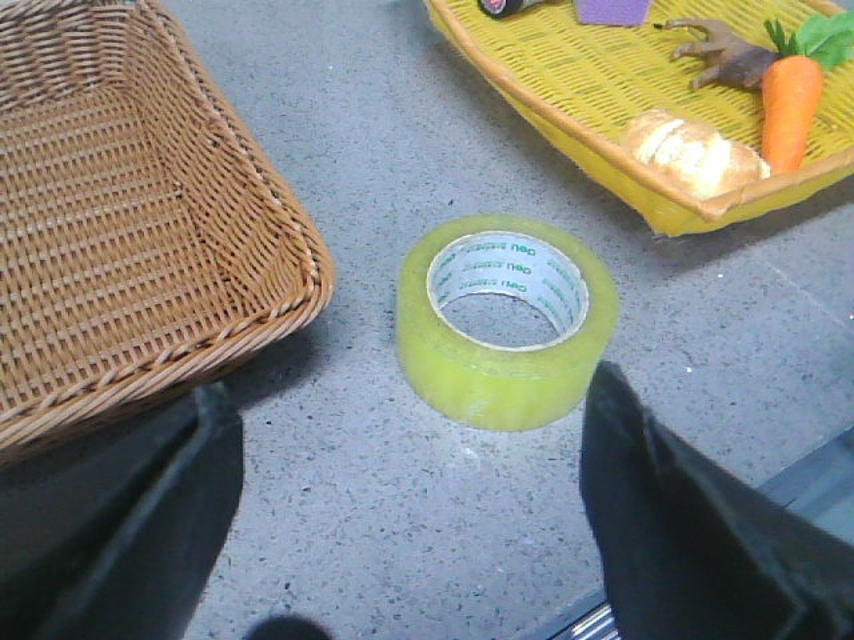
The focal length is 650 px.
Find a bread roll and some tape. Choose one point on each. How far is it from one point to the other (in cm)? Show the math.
Bread roll: pixel (703, 163), depth ≈ 39.0 cm
Tape: pixel (485, 386), depth ≈ 30.0 cm
Difference in the image plane ≈ 18.2 cm
Depth difference = 39.0 - 30.0 = 9.0 cm
Straight-line distance = √(difference in the image plane² + depth difference²) = √(18.2² + 9.0²) = 20.3 cm
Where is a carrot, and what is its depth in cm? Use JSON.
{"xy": [817, 47], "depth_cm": 50.7}
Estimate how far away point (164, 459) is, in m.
0.085
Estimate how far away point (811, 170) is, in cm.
38.1
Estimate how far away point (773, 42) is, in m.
0.518
